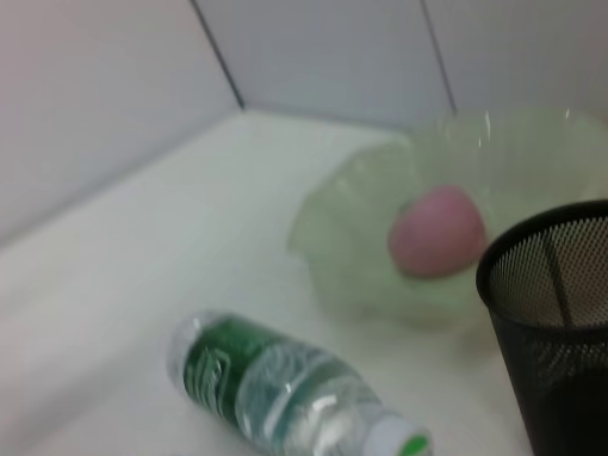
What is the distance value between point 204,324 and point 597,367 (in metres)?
0.236

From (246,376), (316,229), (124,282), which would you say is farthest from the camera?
(124,282)

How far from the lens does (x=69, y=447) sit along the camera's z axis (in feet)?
1.554

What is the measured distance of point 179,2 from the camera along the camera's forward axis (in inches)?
34.99

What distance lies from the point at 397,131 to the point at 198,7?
1.094ft

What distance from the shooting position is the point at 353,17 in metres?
0.661

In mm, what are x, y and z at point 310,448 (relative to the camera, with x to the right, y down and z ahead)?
(3, 105, 342)

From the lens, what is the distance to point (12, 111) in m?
0.815

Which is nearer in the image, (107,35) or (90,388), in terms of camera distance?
(90,388)

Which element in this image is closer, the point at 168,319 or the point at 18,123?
the point at 168,319

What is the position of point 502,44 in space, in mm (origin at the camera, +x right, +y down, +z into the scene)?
(148, -137, 543)

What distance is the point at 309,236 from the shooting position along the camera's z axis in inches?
19.37

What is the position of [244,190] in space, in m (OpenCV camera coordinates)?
(-0.060, -0.038, 0.734)

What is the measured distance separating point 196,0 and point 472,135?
1.570 ft

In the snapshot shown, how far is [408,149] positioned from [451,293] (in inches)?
6.05

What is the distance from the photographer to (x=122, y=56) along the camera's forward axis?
0.866 meters

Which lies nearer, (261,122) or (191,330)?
(191,330)

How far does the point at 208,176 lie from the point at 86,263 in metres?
0.165

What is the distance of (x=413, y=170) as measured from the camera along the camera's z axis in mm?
546

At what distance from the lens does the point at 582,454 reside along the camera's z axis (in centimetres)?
29.2

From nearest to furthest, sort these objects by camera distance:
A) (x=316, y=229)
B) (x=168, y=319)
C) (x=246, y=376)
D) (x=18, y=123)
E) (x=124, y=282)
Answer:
1. (x=246, y=376)
2. (x=316, y=229)
3. (x=168, y=319)
4. (x=124, y=282)
5. (x=18, y=123)

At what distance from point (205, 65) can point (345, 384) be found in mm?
657

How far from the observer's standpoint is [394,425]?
327mm
